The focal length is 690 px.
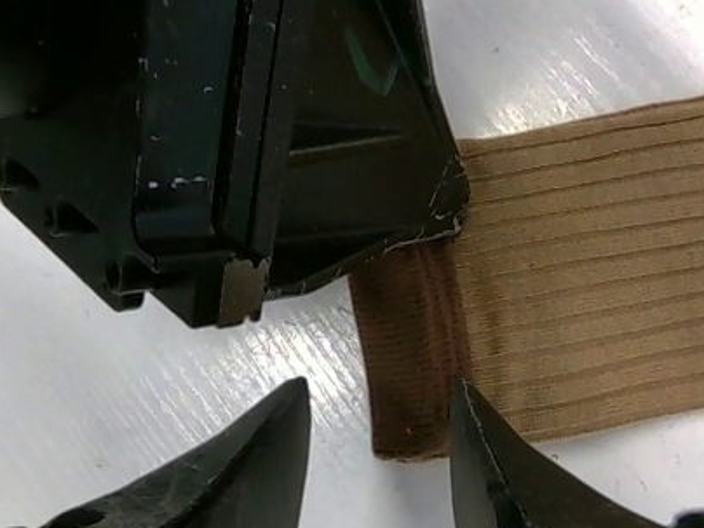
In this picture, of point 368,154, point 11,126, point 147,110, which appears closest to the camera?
point 147,110

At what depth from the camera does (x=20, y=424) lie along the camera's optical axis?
8.04 inches

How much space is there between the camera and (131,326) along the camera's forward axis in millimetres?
199

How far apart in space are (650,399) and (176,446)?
0.127 meters

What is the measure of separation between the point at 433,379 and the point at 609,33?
10.0 cm

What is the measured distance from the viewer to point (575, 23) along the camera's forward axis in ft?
0.587

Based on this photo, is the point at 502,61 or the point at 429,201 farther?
the point at 502,61

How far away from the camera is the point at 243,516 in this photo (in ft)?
0.300

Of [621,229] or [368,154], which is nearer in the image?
[368,154]

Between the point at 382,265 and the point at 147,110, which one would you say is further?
the point at 382,265

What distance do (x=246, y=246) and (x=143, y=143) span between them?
22 mm

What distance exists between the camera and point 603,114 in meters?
0.175

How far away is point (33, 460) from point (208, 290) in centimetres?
14.8

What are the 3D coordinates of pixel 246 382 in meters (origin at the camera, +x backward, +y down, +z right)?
(-0.189, 0.033, -0.029)

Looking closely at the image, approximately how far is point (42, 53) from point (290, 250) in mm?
56

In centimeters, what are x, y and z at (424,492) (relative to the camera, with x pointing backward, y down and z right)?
(-17.4, 6.0, 1.9)

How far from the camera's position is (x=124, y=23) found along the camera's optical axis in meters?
0.075

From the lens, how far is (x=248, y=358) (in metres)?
0.190

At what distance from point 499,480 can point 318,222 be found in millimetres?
64

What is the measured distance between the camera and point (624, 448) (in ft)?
0.537

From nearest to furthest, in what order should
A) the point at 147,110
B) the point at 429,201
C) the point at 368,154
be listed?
the point at 147,110
the point at 368,154
the point at 429,201

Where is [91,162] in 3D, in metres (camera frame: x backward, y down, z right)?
(-0.085, -0.012, -0.031)

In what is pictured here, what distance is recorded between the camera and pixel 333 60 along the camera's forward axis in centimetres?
12.1
